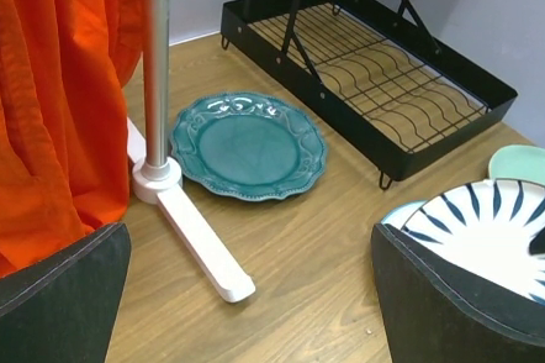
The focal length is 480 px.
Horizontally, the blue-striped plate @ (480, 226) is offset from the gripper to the right.
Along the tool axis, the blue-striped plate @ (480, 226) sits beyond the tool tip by 212 mm.
